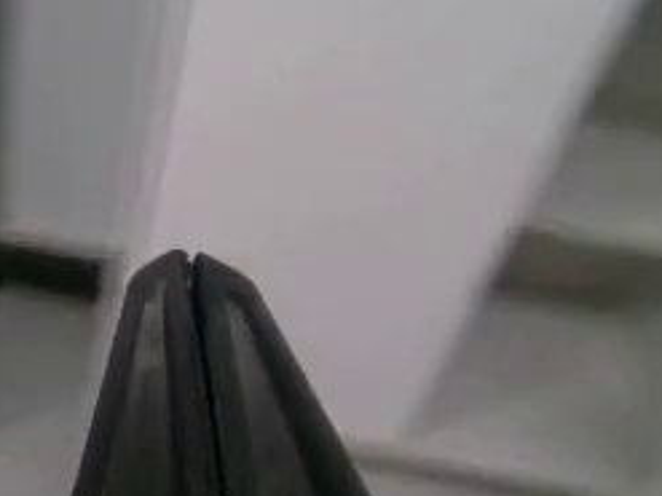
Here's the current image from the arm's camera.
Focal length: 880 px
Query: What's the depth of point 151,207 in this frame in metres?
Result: 0.573
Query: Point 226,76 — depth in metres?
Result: 0.518
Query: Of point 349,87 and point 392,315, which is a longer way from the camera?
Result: point 392,315
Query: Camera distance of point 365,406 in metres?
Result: 0.691
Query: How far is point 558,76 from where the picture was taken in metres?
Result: 0.535
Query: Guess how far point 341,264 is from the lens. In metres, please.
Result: 0.605
